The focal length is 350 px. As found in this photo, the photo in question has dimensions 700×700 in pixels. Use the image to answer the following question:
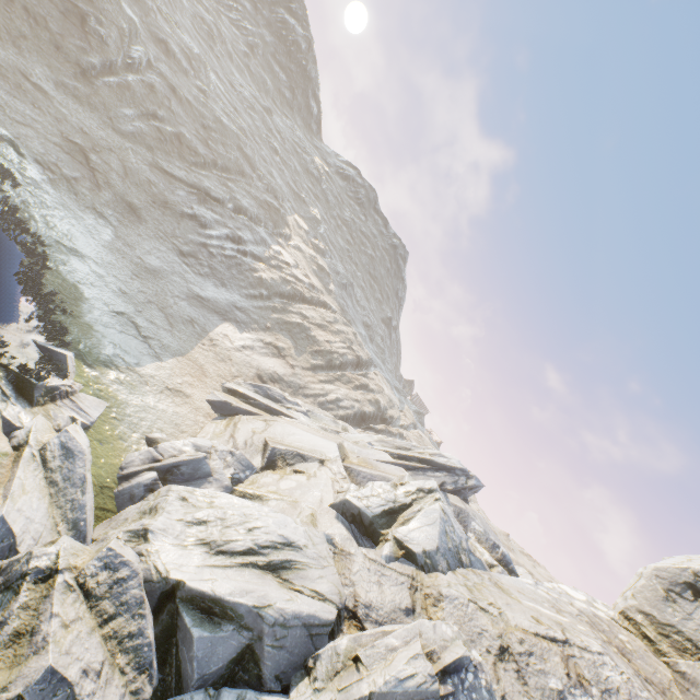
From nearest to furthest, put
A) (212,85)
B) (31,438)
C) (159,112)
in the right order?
(31,438)
(159,112)
(212,85)

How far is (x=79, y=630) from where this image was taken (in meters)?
5.61

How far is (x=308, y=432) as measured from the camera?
20656mm

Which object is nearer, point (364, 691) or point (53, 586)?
point (53, 586)

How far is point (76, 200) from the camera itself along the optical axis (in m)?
20.0

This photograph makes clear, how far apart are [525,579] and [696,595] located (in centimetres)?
562

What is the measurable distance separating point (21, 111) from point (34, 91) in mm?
3119

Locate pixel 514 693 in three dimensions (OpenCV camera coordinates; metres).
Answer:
(4.16, 8.69, 8.84)

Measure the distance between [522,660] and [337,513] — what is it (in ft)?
23.8

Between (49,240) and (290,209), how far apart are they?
145ft

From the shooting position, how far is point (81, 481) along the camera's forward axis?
9680 mm

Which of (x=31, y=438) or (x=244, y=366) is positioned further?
(x=244, y=366)

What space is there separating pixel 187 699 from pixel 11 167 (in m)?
22.6

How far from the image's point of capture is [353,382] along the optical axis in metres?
37.9

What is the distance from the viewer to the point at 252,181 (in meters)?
46.7

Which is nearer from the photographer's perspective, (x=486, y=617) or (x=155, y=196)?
(x=486, y=617)

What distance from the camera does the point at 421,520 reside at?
14.1m

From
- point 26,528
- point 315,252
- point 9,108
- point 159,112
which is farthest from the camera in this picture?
point 315,252

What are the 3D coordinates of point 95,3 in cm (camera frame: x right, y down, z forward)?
(-2012, -2738, 2769)

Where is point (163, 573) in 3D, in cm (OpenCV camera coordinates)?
(-411, 493, 771)

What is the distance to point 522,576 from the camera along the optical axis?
51.3ft

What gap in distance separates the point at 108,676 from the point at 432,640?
663 cm

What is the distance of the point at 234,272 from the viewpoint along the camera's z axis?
105 feet
